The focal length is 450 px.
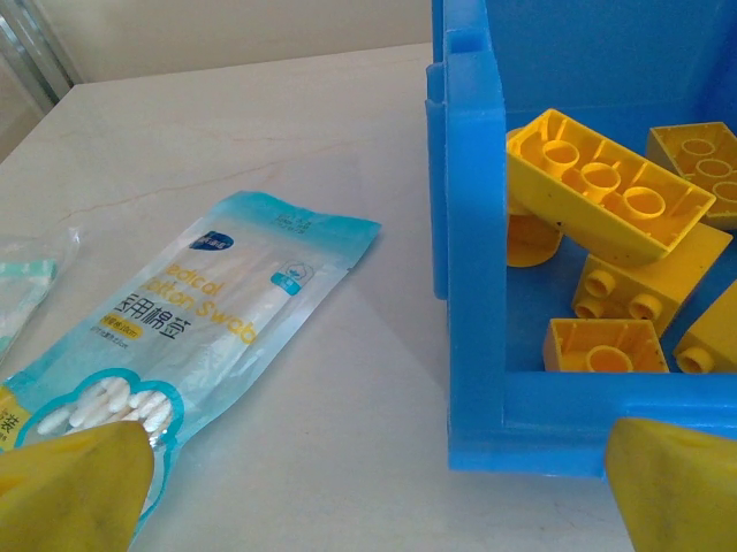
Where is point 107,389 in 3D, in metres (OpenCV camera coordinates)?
(-0.096, 0.042, 0.165)

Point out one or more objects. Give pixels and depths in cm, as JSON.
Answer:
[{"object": "cotton-swab packet", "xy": [196, 334], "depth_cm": 18.0}]

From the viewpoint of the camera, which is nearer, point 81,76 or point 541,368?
point 541,368

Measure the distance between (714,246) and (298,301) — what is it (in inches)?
6.04

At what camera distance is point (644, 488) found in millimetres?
81

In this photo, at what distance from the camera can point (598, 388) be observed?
10.4 cm

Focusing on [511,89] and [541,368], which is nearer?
[541,368]

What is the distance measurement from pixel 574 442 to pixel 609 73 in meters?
0.218

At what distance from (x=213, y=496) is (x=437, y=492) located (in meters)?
0.074

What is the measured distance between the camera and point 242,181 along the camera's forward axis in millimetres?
270

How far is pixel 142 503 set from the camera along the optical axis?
0.304 ft

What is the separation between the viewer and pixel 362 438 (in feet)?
0.518

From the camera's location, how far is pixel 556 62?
234 millimetres

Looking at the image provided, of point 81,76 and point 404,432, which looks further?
point 81,76

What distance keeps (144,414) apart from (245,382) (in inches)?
1.41

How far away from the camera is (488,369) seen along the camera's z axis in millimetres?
97

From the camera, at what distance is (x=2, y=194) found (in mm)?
290

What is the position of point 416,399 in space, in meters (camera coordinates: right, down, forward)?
(0.017, 0.045, 0.165)
